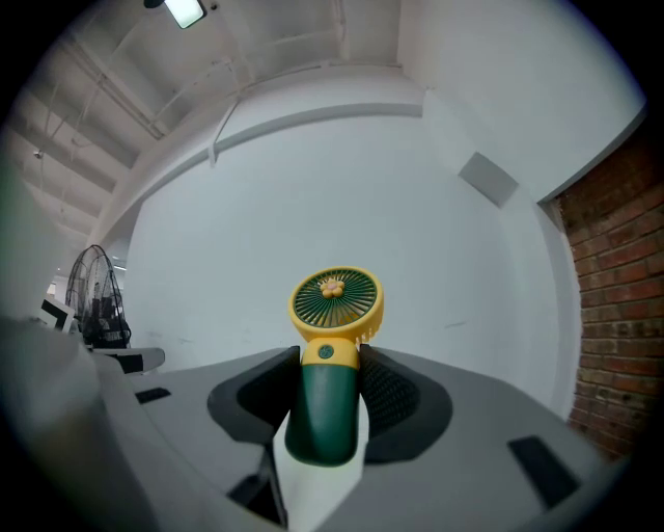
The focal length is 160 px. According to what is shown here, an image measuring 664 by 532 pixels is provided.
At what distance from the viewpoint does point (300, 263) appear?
47.9 cm

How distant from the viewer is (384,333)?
0.406 metres

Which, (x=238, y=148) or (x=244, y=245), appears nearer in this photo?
(x=244, y=245)

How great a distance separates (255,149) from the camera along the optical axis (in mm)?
644

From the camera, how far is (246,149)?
2.156ft

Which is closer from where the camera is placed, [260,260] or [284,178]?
[260,260]

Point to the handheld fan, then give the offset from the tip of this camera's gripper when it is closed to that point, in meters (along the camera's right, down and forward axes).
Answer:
(327, 399), offset (0.004, 0.022, -0.031)

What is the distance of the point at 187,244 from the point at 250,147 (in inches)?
23.39

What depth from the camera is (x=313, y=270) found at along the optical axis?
0.469m

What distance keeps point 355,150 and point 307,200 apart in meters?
0.315

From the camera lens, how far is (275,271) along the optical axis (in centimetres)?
48.3

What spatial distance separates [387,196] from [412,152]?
0.293 m

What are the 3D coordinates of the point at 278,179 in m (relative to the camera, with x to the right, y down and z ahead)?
(-0.219, -0.368, 0.569)

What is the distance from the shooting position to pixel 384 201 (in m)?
0.495

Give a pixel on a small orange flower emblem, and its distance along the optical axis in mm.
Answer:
(332, 290), 117 mm

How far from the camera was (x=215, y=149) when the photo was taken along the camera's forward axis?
66.6 centimetres

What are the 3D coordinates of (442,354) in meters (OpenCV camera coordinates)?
(0.320, 0.248, 0.369)

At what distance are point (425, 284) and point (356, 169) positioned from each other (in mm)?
475

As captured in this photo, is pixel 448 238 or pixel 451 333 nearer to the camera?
pixel 451 333
